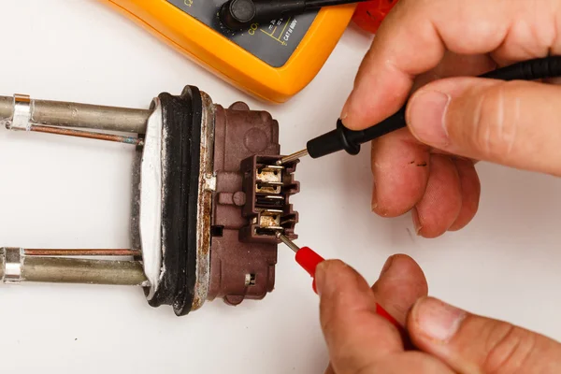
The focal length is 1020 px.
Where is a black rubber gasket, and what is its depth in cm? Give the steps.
Position in the image: (180, 198)
Endpoints: (177, 314), (188, 86)
Size in the image = √((188 - 177)² + (314 - 86)²) = 228 px
True size ≈ 7.1 cm
Distance from the camera = focal length × true size / size in the image = 1020 × 7.1 / 228 = 31.8 cm
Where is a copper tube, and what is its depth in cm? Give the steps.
Position in the image: (81, 252)
Endpoints: (23, 252), (141, 252)
Size in the image = 141 - 23 = 118 px
True size ≈ 3.6 cm
Distance from the camera = focal length × true size / size in the image = 1020 × 3.6 / 118 = 31.1 cm
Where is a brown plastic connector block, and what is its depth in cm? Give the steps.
Position in the image: (232, 200)
Endpoints: (237, 303), (243, 103)
Size in the image = √((243 - 237)² + (303 - 103)²) = 200 px
True size ≈ 6.4 cm
Distance from the camera = focal length × true size / size in the image = 1020 × 6.4 / 200 = 32.6 cm
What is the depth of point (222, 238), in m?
0.323
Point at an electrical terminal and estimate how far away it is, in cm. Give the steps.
Position in the image: (268, 198)
Endpoints: (268, 156), (268, 240)
Size in the image = 240 - 156 = 84 px
True size ≈ 2.7 cm
Distance from the camera = focal length × true size / size in the image = 1020 × 2.7 / 84 = 32.8 cm
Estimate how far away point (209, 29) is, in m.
0.333
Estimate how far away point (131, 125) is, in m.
0.319
